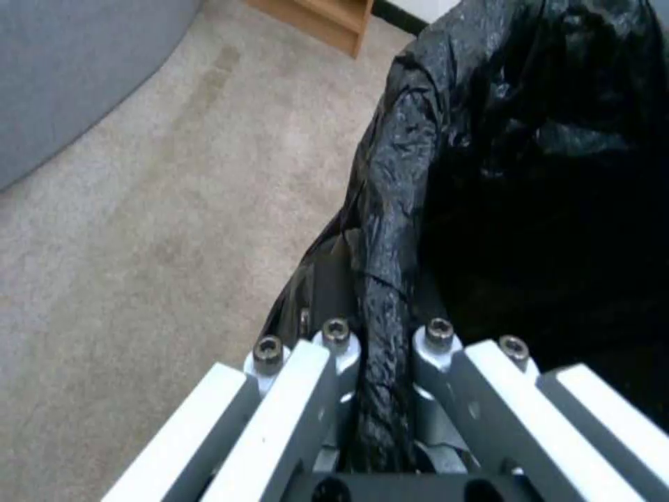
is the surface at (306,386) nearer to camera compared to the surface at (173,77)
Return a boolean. True
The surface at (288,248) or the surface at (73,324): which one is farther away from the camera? The surface at (288,248)
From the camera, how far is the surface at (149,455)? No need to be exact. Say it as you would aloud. Six centimetres
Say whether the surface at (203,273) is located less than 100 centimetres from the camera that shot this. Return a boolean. True
